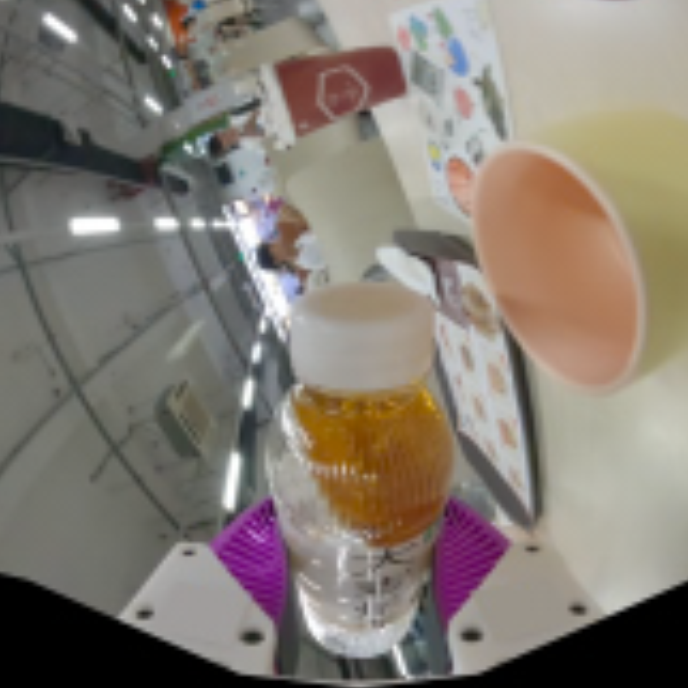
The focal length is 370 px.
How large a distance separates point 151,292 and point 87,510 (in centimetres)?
387.2

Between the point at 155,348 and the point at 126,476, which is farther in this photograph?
the point at 155,348

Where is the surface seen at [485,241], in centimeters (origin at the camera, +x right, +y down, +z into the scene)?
(5.5, -4.0, 13.5)

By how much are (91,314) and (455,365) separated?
4950mm

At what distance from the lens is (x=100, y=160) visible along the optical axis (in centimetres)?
410.5

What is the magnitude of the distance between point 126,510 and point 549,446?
448.5cm

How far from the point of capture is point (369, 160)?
2.287 feet

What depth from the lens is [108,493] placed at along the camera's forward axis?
3.263 m

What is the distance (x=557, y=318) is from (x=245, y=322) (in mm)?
8321

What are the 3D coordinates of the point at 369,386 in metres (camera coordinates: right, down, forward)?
(0.006, 0.009, 0.083)

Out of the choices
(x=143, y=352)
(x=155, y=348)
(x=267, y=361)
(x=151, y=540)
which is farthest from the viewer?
(x=267, y=361)

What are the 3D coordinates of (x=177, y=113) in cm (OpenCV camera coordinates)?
(-303.7, -413.8, 524.2)

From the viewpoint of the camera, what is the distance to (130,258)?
17.245 ft

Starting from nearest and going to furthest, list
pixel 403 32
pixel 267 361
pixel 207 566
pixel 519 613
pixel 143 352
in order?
pixel 519 613
pixel 207 566
pixel 403 32
pixel 143 352
pixel 267 361

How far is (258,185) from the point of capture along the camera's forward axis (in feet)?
22.937

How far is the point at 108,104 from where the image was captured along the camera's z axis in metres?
4.736

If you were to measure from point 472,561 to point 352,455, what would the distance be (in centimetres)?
4.9

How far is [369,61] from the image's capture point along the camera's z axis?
0.888 ft

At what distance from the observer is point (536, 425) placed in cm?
35.5

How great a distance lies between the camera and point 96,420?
3.391 metres

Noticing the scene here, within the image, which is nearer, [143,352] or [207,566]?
[207,566]

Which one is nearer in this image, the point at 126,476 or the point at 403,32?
the point at 403,32

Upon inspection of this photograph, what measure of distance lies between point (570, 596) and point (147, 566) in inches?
185.79
